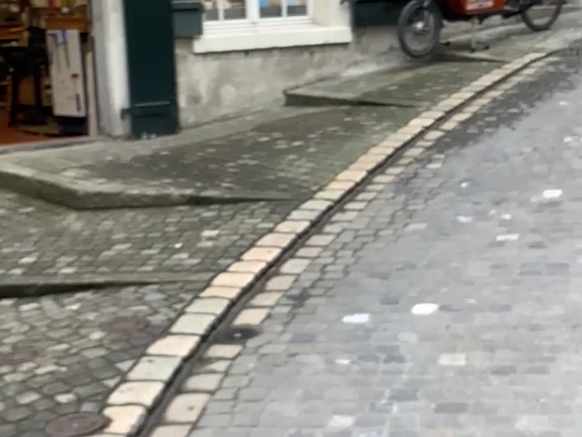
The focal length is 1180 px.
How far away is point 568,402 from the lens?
367 cm

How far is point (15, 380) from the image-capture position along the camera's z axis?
411 centimetres

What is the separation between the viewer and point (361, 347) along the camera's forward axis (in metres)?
4.29

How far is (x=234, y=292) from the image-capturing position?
4977 millimetres
